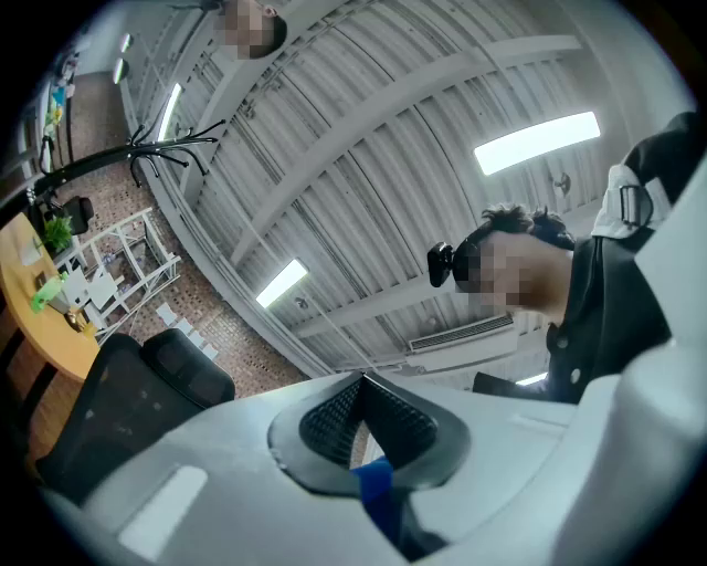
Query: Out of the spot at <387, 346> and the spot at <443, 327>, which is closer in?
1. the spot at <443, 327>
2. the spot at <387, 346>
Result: 1.
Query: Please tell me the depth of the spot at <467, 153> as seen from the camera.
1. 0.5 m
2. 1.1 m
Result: 2.
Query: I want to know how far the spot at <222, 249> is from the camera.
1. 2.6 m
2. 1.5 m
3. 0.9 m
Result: 1.
